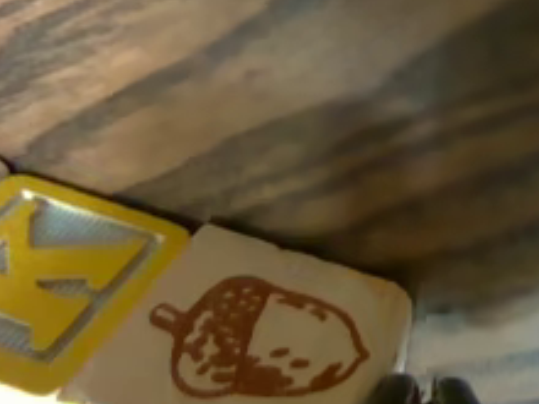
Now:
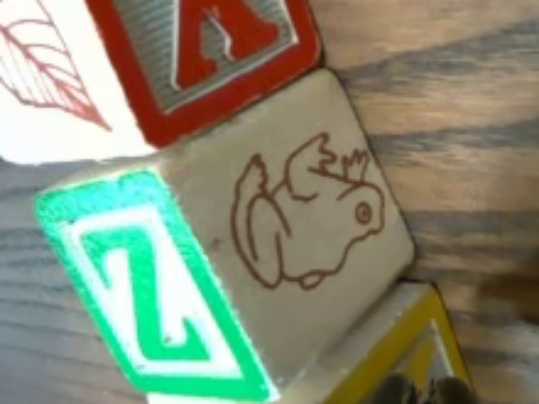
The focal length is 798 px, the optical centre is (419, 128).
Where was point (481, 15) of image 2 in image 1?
out of view
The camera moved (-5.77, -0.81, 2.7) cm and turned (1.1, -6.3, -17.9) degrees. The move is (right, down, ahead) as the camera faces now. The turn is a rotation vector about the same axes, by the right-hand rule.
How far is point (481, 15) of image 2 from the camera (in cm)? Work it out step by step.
Same point in image 1: out of view, so can't triangulate
Depth ≈ 8.9 cm
